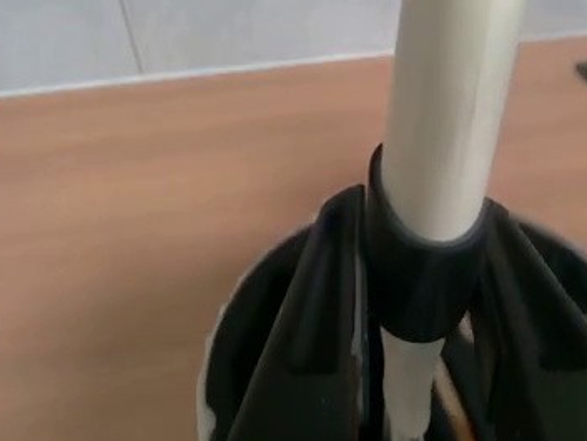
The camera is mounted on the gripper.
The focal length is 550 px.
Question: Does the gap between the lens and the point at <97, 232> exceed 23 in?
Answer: no

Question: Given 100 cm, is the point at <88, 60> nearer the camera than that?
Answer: yes

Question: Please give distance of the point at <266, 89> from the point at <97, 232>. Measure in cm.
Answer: Roughly 24.4 cm in a straight line.

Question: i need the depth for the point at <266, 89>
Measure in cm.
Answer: Looks like 60.0 cm.

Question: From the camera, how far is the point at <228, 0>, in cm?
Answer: Around 60.7 cm.

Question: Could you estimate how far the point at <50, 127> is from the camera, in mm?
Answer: It's 552 mm away.

